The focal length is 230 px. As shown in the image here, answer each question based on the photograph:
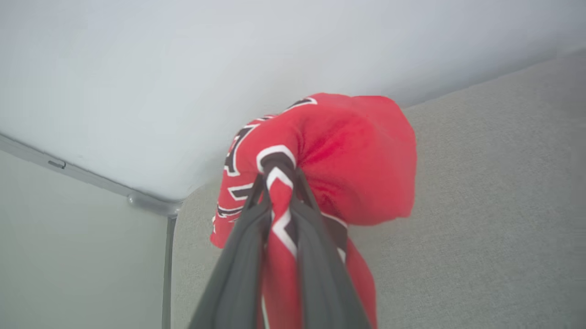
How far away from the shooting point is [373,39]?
44.4 cm

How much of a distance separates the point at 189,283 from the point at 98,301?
1.072 feet

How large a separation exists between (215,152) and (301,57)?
1.175ft

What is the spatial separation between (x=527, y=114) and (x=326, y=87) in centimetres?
37.3

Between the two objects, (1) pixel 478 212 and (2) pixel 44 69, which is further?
(2) pixel 44 69

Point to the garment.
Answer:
[356,151]

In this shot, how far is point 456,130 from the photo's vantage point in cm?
38.6

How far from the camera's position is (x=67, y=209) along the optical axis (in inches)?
19.85

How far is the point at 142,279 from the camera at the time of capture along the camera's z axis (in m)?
0.628

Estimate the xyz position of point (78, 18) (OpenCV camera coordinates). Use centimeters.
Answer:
(-31.7, -20.9, 31.2)

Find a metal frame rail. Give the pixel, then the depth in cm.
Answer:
(92, 176), 58.9 cm

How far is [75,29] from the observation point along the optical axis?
1.059 ft

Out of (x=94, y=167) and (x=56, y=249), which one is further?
(x=94, y=167)

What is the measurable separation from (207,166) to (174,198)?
23.7 centimetres

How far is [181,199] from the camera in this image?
0.825 meters

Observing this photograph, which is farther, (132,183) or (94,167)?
(132,183)

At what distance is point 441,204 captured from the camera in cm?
32.7

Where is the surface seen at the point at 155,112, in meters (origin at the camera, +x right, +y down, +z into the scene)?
(-0.295, -0.100, 0.482)

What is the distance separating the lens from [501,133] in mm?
358
